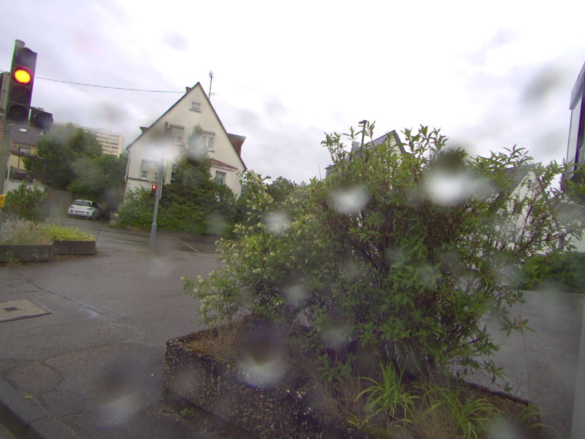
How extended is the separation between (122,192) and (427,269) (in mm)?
32141

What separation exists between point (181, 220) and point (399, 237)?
940 inches

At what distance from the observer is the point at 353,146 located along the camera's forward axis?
254 cm

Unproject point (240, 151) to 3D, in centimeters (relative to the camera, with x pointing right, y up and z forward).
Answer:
(-414, 525, 2949)

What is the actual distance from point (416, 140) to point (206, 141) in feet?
90.8

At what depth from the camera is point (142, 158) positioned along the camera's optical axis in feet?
88.4

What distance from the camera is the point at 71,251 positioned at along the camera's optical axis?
27.7ft

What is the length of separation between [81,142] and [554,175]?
44065 millimetres

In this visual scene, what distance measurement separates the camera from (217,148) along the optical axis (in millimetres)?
28276

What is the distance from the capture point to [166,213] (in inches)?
962

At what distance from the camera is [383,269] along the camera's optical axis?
242 cm

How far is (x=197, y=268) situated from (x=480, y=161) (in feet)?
24.8

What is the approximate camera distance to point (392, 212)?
7.44 feet

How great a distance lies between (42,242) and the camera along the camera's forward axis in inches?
296

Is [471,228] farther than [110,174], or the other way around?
[110,174]

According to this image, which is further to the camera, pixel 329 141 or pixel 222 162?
pixel 222 162

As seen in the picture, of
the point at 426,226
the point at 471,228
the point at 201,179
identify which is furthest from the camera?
the point at 201,179

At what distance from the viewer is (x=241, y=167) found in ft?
94.2

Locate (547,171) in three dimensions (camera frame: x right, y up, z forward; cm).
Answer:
(148, 27, 203)

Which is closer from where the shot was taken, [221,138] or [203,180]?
[203,180]

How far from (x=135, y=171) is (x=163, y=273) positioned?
843 inches

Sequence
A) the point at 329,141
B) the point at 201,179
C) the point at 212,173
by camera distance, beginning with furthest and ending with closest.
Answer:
the point at 212,173, the point at 201,179, the point at 329,141

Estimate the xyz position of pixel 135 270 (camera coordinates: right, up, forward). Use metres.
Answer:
(-3.30, -1.03, 7.75)
